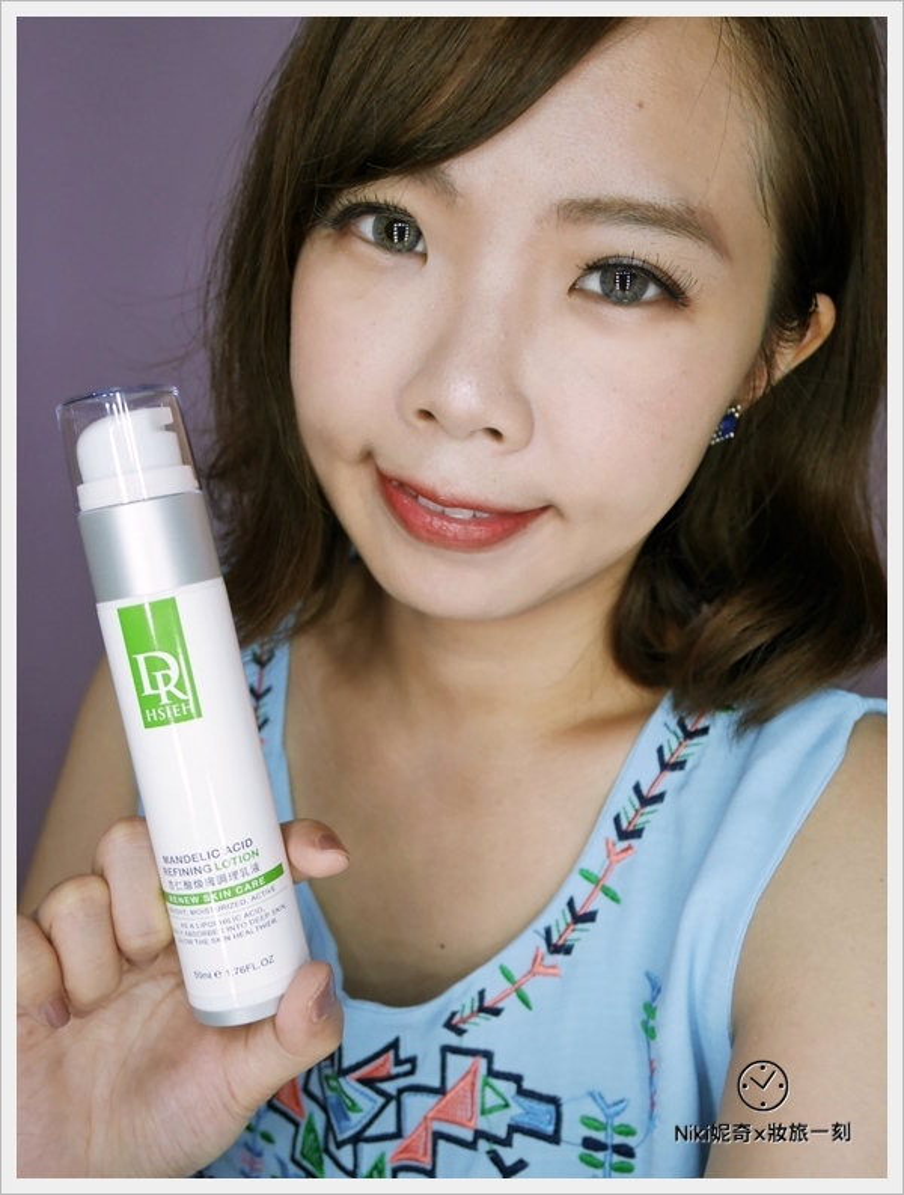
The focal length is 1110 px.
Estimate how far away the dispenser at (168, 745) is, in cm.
28.7
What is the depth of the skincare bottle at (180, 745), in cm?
28.7
